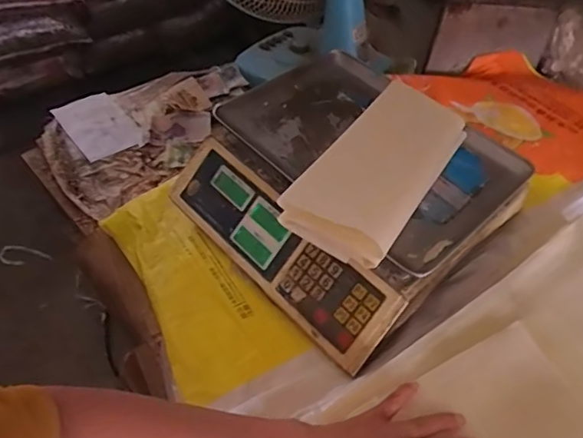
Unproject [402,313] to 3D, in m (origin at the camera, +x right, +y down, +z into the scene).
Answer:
(0.114, 0.097, 0.517)

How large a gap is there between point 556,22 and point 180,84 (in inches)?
27.36

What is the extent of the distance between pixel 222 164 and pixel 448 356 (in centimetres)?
34.1

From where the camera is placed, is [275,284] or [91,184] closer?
[275,284]

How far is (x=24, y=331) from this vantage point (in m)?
1.11

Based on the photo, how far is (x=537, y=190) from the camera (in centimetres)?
67.7

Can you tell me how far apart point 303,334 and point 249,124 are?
0.26 m

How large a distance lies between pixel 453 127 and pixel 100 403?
460mm

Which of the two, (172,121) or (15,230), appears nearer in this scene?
(172,121)

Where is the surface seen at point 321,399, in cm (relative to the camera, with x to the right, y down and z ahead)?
(3.0, 17.7, 50.6)

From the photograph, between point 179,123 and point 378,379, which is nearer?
point 378,379

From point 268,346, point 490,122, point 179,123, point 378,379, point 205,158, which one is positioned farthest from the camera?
point 179,123

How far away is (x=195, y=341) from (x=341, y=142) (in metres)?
0.26

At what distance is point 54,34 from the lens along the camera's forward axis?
58.50 inches

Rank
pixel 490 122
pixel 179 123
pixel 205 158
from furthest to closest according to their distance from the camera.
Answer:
pixel 179 123 > pixel 490 122 > pixel 205 158

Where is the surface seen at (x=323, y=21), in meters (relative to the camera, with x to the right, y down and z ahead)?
(0.057, -0.354, 0.903)

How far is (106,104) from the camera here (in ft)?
3.04

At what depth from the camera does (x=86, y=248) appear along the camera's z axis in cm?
74.4

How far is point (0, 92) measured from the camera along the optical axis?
1.52 meters

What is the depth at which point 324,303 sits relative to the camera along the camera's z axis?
1.779 feet

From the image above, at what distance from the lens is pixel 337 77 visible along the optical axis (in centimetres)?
69.4

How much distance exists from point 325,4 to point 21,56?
105.1 centimetres

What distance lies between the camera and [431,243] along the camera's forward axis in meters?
0.52
